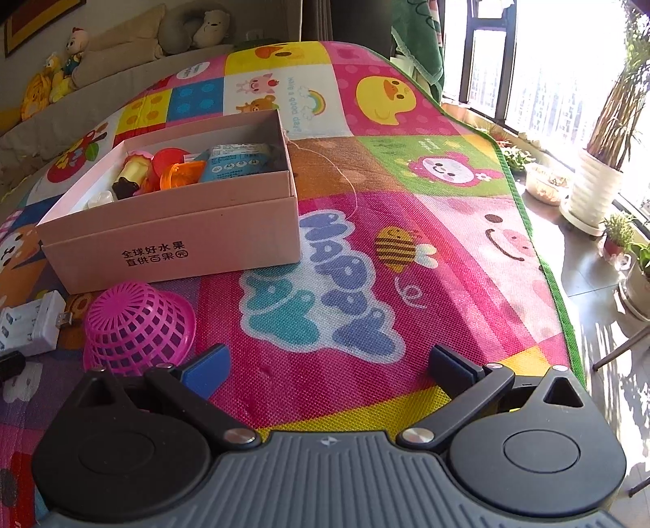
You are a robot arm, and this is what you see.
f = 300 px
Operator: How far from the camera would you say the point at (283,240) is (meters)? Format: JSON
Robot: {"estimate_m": 0.194}
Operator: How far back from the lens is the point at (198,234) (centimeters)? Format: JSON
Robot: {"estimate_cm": 17.7}
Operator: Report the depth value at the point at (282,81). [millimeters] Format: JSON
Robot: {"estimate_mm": 454}
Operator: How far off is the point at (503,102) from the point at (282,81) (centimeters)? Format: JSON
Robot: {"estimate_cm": 257.1}
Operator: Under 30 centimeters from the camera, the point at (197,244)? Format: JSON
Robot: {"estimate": true}
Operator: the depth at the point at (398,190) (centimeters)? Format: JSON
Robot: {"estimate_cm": 29.8}
